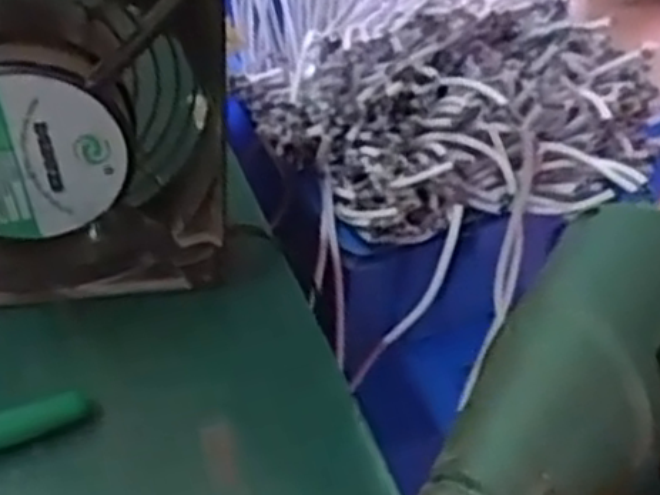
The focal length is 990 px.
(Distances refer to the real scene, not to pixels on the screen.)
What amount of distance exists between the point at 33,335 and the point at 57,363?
0.56 inches

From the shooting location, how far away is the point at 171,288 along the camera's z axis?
0.33m

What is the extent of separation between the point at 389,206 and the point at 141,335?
491 millimetres

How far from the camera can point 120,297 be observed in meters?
0.33

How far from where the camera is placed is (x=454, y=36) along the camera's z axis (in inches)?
32.46

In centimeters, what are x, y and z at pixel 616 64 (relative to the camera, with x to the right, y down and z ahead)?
(22.9, -14.6, 85.7)

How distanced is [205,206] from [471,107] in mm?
491

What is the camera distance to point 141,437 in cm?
29.2

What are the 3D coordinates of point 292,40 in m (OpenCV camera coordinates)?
(-0.047, -0.245, 1.209)

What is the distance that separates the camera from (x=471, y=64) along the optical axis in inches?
32.64

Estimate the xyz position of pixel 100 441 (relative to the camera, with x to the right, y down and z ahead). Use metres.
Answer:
(-0.068, 0.058, 0.288)

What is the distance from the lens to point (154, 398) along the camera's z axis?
0.992 ft

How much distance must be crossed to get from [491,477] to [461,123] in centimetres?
59.9

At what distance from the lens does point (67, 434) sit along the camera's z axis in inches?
11.26

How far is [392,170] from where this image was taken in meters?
0.78

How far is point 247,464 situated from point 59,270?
0.10 m

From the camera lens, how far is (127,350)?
31.3cm

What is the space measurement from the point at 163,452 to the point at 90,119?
10.0 centimetres

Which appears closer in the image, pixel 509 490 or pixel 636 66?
pixel 509 490
